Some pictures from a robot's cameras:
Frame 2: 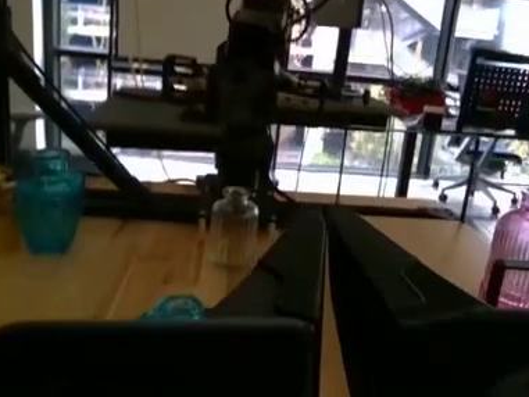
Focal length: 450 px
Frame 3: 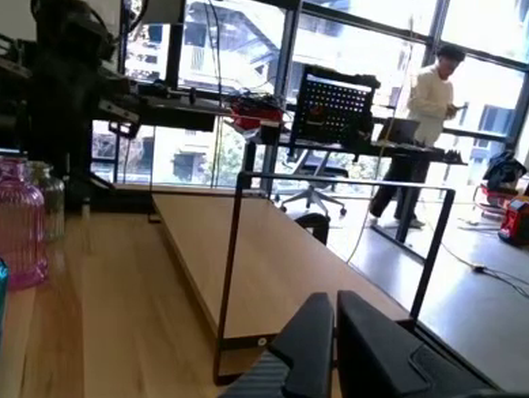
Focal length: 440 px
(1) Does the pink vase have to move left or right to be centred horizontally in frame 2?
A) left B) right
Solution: A
